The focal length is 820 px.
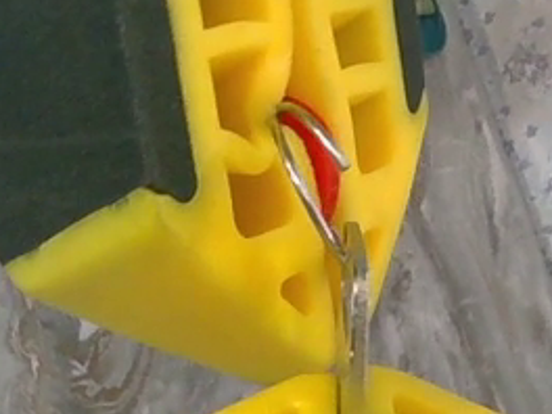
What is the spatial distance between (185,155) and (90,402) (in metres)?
0.37

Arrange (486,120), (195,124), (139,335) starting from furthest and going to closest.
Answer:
(486,120)
(139,335)
(195,124)

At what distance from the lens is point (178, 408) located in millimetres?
458

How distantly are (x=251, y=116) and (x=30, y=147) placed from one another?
0.03 metres

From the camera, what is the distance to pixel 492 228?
67.9cm

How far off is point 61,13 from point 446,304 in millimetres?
556

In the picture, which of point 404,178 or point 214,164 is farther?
point 404,178

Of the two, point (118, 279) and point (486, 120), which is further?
point (486, 120)

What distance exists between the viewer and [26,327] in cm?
42.2

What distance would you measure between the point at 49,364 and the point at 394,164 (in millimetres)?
344

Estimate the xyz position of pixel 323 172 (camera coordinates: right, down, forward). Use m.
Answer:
(0.006, -0.004, 0.102)

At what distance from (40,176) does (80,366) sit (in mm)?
351

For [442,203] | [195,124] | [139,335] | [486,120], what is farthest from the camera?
[486,120]

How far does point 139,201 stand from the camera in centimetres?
8.7

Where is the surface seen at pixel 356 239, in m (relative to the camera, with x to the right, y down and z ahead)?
(0.010, 0.004, 0.103)

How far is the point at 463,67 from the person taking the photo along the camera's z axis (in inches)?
28.77

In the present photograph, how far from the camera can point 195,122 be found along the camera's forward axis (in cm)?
8.7

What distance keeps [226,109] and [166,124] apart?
0.45 inches

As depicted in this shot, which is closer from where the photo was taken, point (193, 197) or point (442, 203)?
point (193, 197)

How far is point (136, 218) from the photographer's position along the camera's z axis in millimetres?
88

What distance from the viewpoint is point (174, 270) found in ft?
0.31

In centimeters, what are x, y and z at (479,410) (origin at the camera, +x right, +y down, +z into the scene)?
(2.0, 1.9, 8.0)

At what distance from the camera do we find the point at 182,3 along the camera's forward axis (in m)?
0.08
